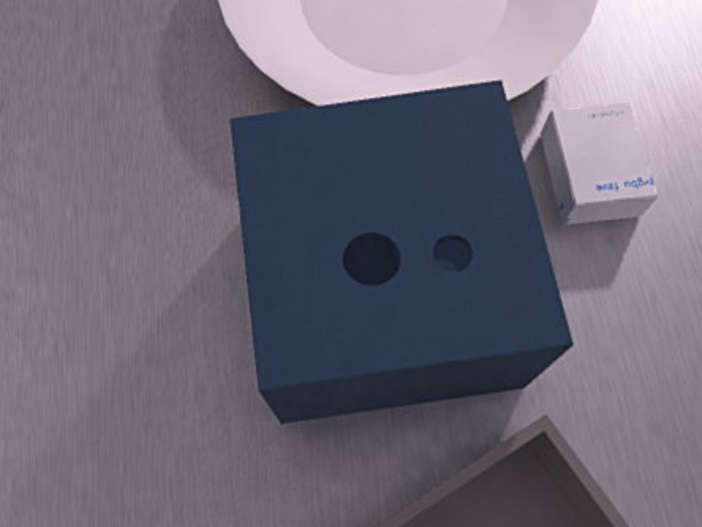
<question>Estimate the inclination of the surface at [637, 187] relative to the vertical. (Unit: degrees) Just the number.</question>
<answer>90</answer>
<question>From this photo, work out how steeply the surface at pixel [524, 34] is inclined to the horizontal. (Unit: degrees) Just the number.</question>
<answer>27</answer>
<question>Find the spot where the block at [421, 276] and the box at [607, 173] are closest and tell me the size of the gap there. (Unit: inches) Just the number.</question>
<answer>1.4</answer>
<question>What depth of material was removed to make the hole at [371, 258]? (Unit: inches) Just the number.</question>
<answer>0.4</answer>
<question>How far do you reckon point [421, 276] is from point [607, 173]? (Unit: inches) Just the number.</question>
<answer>4.9</answer>
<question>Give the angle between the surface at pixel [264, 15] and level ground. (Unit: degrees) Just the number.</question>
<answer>31</answer>
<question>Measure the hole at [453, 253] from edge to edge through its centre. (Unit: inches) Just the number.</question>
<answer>0.6</answer>
